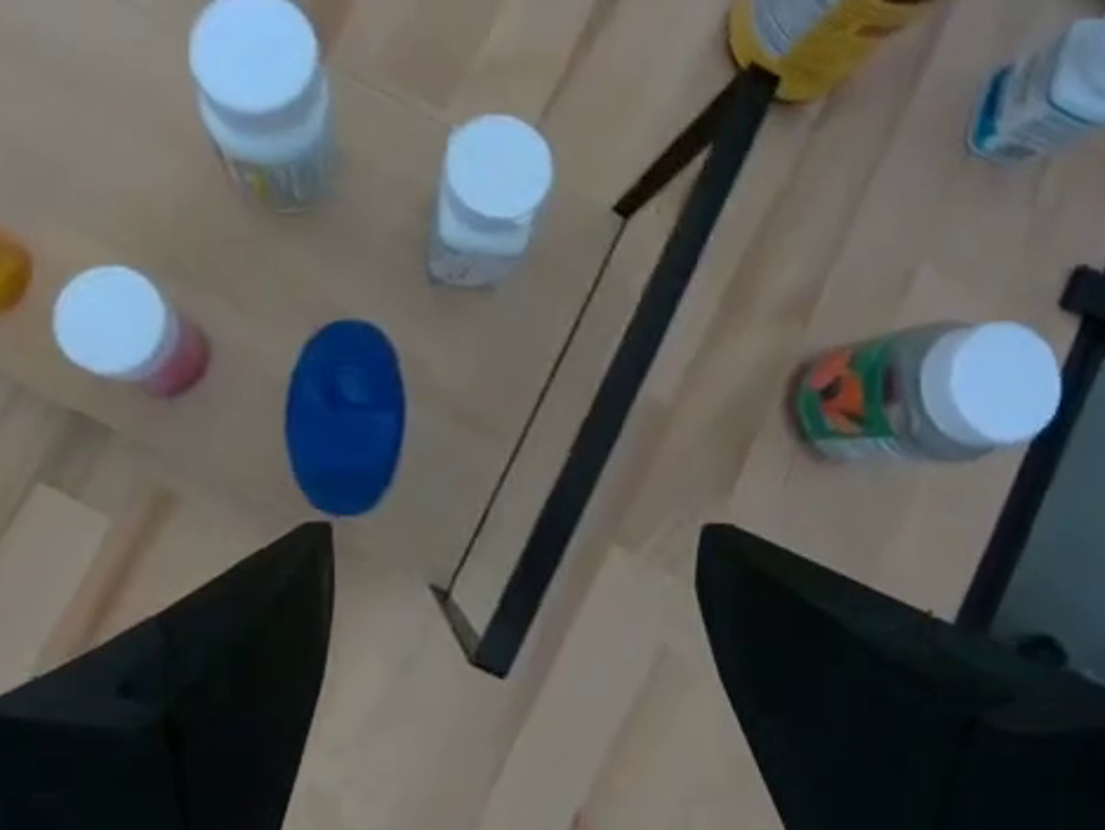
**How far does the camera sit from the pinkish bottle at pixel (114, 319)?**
10.3 inches

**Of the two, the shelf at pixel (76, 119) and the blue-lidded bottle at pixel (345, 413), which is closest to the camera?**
the blue-lidded bottle

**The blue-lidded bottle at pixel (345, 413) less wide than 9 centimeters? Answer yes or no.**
yes

